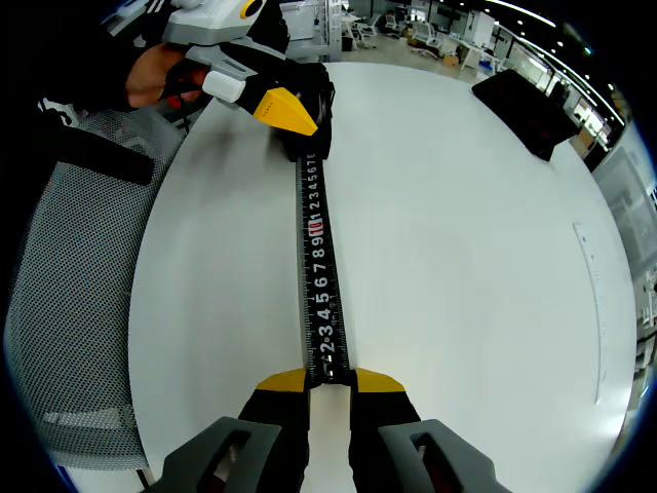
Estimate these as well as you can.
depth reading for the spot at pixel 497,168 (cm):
19
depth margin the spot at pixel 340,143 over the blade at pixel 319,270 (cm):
7
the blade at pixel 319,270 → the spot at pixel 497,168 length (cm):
25
